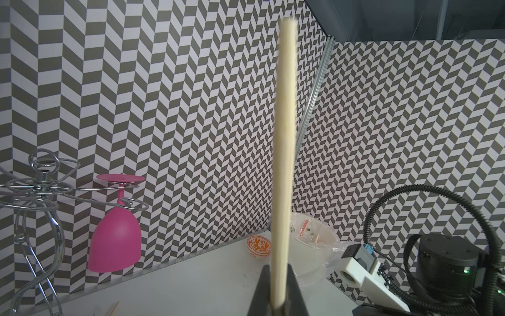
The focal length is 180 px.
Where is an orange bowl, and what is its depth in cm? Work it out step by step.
Position in the image: (258, 244)
Edges: (258, 235), (258, 258)
Apparent size = 258 − 235 = 23 px
Actual size ≈ 9.3 cm
Depth = focal length × actual size / apparent size = 180 × 9.3 / 23 = 72.8 cm
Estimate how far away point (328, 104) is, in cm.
79.2
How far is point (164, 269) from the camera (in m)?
0.551
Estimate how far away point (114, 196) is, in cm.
42.3
